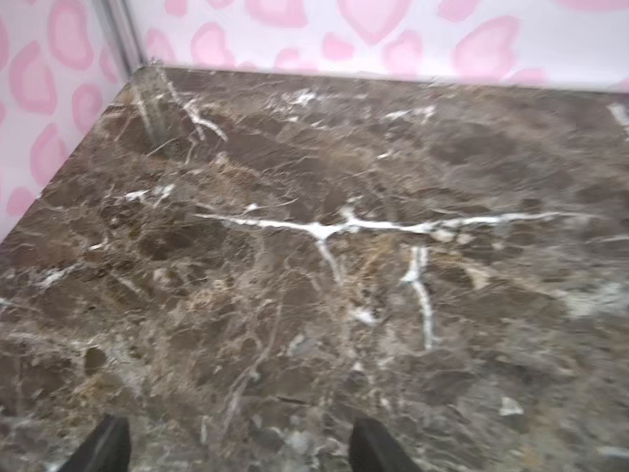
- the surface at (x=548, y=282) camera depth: 25.8 cm.
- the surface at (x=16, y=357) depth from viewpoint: 20.6 cm.
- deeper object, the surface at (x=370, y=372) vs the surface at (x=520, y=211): The surface at (x=520, y=211).
